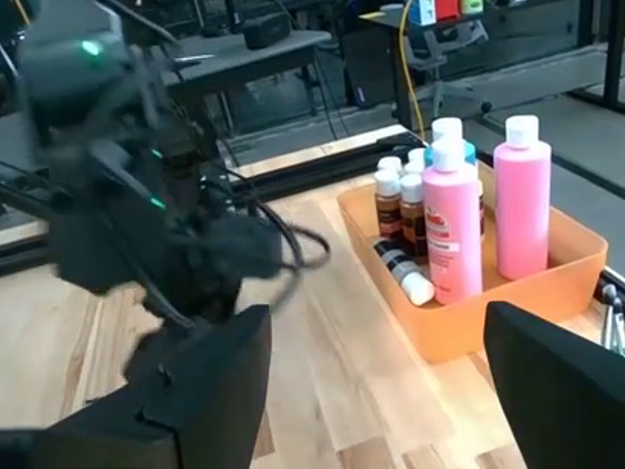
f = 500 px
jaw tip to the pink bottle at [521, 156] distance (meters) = 0.373
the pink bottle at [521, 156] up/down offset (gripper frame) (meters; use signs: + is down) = 0.034
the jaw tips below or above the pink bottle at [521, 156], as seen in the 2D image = below
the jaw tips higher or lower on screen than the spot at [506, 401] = higher
